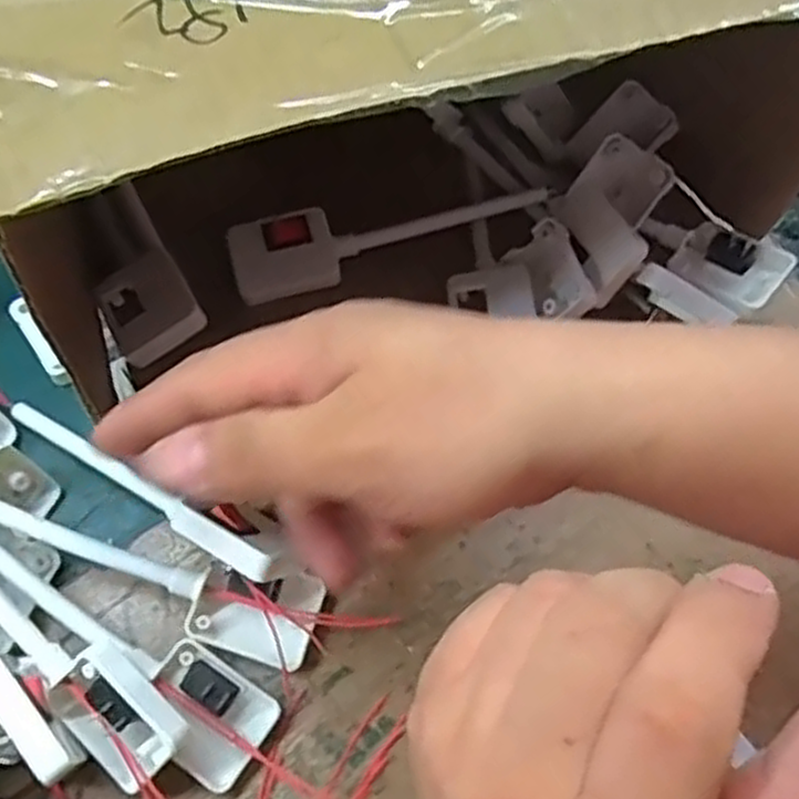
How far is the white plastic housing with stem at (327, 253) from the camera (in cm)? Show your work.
Endpoints: (233, 268), (550, 193)
True size ≈ 15.5 cm
Apparent size = √((550 - 233)² + (268 - 193)²) = 326 px
Focal length ≈ 830 px
Depth = focal length × true size / apparent size = 830 × 15.5 / 326 = 39.5 cm
